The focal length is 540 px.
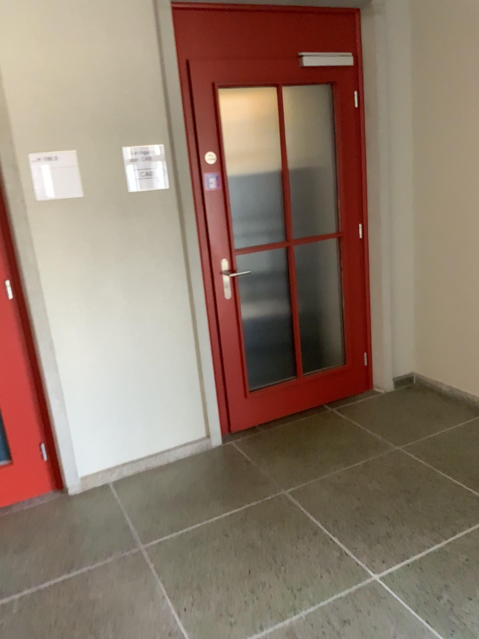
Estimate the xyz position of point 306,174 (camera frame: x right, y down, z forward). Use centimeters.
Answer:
(46, -92, 356)

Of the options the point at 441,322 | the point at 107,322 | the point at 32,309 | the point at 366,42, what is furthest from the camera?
the point at 441,322

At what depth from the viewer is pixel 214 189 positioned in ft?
9.65

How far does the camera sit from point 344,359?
3.64m

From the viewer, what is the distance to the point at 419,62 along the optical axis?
10.5 ft

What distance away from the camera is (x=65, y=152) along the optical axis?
8.27 ft

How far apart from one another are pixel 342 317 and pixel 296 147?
114 cm

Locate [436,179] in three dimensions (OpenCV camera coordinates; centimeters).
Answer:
(121, -81, 326)

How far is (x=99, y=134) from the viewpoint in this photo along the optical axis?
2.58m

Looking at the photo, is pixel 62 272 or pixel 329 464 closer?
pixel 62 272

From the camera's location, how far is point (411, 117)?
335 cm

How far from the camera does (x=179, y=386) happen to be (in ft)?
9.91

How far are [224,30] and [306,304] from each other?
1855 mm

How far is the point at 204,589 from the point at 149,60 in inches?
93.7

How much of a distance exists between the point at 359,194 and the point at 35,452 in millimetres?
2396

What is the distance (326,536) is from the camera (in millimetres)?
2279

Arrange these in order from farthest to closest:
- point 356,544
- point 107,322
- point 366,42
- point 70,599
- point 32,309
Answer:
point 366,42 > point 107,322 > point 32,309 > point 356,544 > point 70,599

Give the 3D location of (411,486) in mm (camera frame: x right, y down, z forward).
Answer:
(830, 835, 2568)

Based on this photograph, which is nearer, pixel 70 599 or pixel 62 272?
pixel 70 599

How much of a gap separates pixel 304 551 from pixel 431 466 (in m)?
0.89

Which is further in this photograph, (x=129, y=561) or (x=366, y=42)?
(x=366, y=42)

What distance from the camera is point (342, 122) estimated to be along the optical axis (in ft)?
10.6

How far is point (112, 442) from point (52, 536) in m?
0.58
